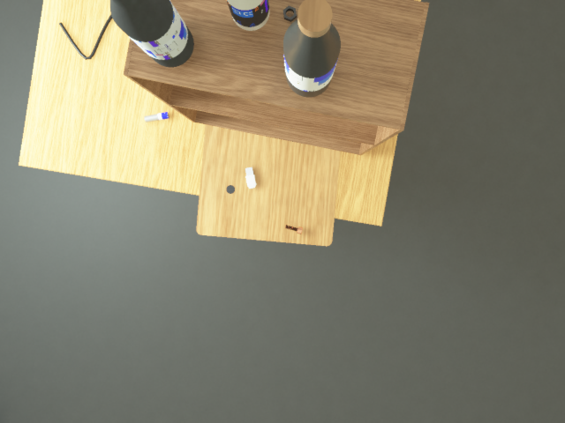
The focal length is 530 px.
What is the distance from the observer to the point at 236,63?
693mm

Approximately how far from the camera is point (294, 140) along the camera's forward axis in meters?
1.15

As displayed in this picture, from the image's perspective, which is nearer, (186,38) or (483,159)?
(186,38)

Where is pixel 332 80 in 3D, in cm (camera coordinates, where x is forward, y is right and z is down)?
(69.0, 6.5, -17.0)

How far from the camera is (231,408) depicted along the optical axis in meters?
1.86

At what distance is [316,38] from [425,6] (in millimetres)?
276

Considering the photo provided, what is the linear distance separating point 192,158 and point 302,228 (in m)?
0.28

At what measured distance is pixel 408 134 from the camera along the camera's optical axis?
5.944ft

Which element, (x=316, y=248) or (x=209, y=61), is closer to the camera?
(x=209, y=61)

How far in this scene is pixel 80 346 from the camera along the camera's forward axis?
1.87 metres

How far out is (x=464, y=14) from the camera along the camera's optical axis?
70.58 inches

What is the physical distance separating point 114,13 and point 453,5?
1544 mm

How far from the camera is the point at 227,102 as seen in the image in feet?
3.03

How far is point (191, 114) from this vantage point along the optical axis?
3.616ft

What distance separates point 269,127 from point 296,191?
15.0 cm

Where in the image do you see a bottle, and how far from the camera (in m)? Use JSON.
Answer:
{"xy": [311, 48], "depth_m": 0.512}

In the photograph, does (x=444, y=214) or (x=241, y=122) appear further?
(x=444, y=214)

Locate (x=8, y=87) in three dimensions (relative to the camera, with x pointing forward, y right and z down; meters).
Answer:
(1.843, -0.925, -0.419)
